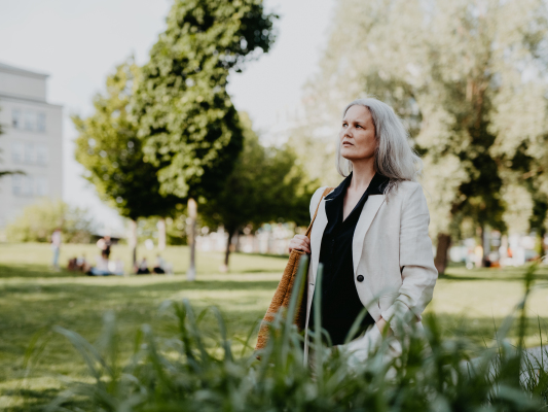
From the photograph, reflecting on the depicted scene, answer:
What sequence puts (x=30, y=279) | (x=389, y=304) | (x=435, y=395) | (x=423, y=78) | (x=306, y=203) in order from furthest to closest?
(x=306, y=203)
(x=423, y=78)
(x=30, y=279)
(x=389, y=304)
(x=435, y=395)

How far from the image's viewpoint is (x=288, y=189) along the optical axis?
1054 inches

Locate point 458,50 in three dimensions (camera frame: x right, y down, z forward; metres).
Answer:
(6.85, -5.76, 17.93)

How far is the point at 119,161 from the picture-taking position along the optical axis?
2030 cm

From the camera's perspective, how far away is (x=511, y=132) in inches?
691

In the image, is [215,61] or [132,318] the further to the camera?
[215,61]

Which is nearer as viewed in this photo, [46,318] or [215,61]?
[46,318]

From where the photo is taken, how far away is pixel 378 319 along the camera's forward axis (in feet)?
6.85

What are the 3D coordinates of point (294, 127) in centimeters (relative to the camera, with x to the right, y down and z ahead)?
(95, -365, 2225)

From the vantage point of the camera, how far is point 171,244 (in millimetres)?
45761

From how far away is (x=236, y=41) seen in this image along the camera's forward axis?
52.7 ft

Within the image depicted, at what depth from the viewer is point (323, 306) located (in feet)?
7.42

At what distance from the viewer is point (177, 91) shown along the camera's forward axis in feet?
54.8

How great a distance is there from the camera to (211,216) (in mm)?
27272

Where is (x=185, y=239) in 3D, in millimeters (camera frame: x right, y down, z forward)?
(-8487, 3208, 45902)

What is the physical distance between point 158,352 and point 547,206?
81.5 ft

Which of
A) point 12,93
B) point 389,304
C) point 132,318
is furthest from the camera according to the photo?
point 12,93

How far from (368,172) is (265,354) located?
1.56 meters

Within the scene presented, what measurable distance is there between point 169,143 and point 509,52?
13040 millimetres

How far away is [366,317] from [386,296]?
0.14 m

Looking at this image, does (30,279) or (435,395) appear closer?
(435,395)

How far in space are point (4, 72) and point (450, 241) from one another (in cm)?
4917

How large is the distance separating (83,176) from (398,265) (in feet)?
69.5
